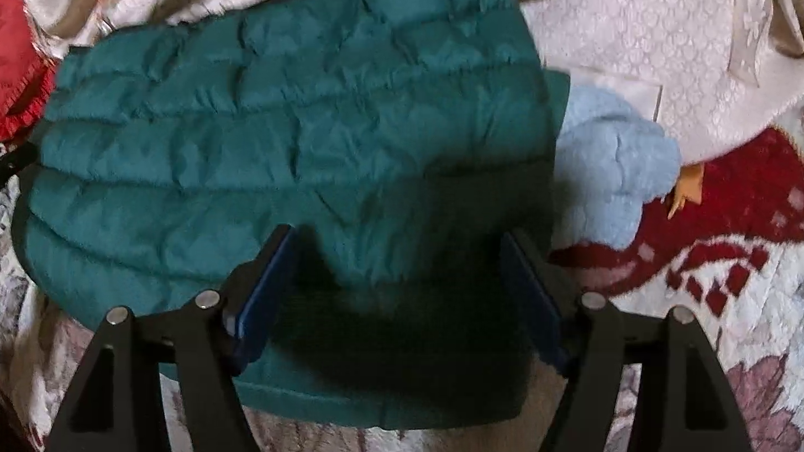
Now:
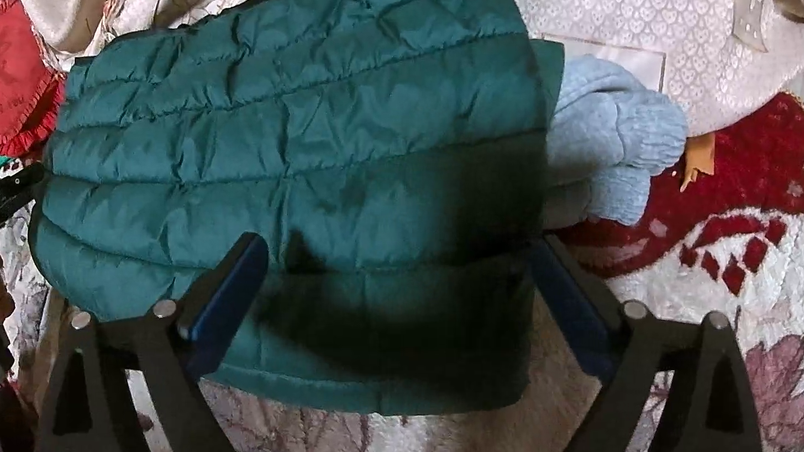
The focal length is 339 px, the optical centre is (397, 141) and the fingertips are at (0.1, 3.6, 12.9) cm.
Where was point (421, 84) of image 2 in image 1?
[437, 107]
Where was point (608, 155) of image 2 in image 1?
[607, 183]
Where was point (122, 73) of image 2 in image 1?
[119, 67]
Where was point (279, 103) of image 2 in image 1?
[290, 115]
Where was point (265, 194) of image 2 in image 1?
[273, 206]
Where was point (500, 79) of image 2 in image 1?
[513, 107]
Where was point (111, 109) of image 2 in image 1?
[106, 104]
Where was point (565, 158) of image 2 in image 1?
[563, 184]
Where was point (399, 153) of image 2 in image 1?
[414, 174]
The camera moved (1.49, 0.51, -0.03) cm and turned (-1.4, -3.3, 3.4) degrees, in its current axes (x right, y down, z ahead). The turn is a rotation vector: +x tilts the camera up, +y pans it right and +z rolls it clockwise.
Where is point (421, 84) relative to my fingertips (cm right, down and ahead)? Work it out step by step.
In image 1: (437, 107)
Lens distortion: small
With the camera's turn undone = (437, 107) rotated by (1.4, 3.3, -3.4) degrees = (455, 95)
Parallax in x = 455 - 421 = 34 px
Pixels from centre = 455 - 397 = 58 px
Depth = (focal length · move right - pixels from centre · move ahead) / parallax = (339 · 1.49 - 58 · (-0.03)) / 34 = (505.11 - (-1.74)) / 34 = 506.85 / 34 = 14.9 cm
Right of the camera = (x - centre x) · depth / focal length = (421 - 397) · 14.9 / 339 = 1.1 cm
Down from the camera = (y - centre y) · depth / focal length = (84 - 141) · 14.9 / 339 = -2.5 cm
Offset = (right, down, depth) - fingertips = (1.1, -2.5, 14.9) - (0.1, 3.6, 12.9) = (1.0, -6.1, 2.0) cm
Would the fingertips close on that exact spot? no
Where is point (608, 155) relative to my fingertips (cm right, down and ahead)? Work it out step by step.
In image 1: (607, 183)
Lens distortion: too large to triangulate
Estimated depth ≈ 16.0 cm
Right of the camera ≈ 11.6 cm
Down from the camera ≈ 0.8 cm
Offset = (right, down, depth) - fingertips = (11.6, 0.8, 16.0) - (0.1, 3.6, 12.9) = (11.5, -2.8, 3.1) cm
Would the fingertips close on that exact spot? no
